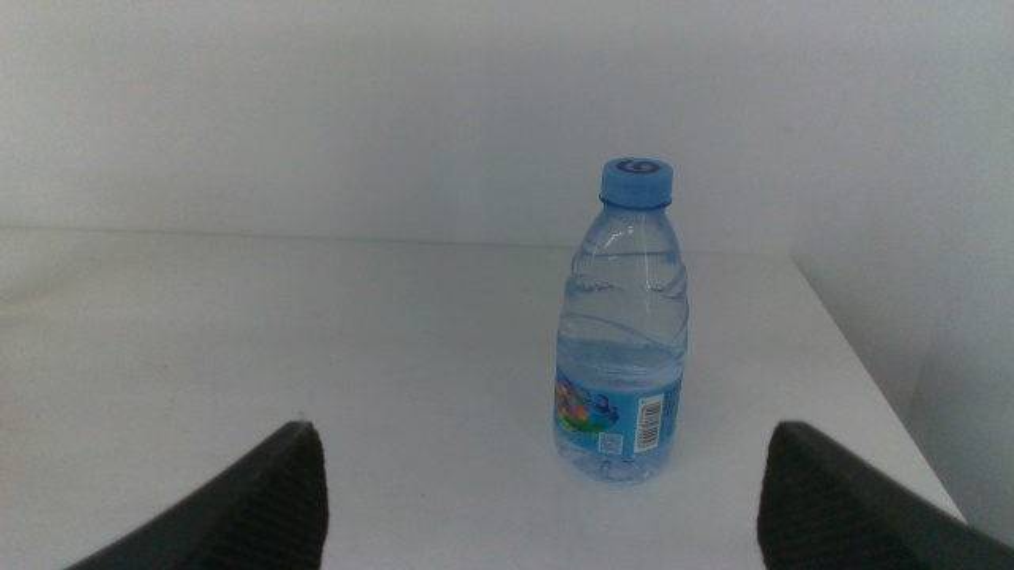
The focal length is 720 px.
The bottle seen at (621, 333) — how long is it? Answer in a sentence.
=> The true length of the bottle seen at (621, 333), not its pixel size, is 6.5 in.
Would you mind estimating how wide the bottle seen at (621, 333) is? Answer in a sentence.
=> The physical width of the bottle seen at (621, 333) comes out to 2.5 in.
